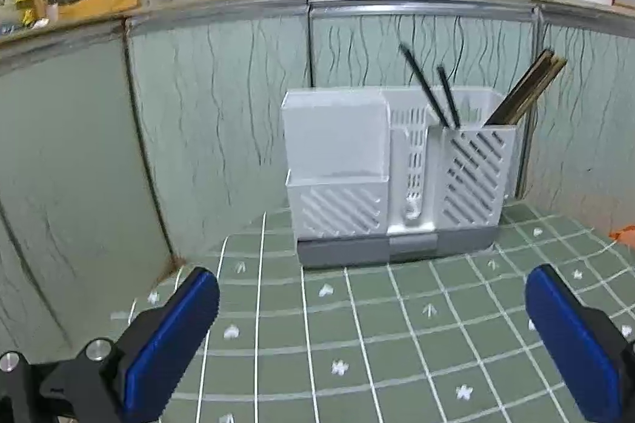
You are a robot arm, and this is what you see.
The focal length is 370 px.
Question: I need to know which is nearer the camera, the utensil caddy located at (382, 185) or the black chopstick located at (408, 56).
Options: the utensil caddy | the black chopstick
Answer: the black chopstick

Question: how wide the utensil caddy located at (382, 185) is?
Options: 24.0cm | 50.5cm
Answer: 24.0cm

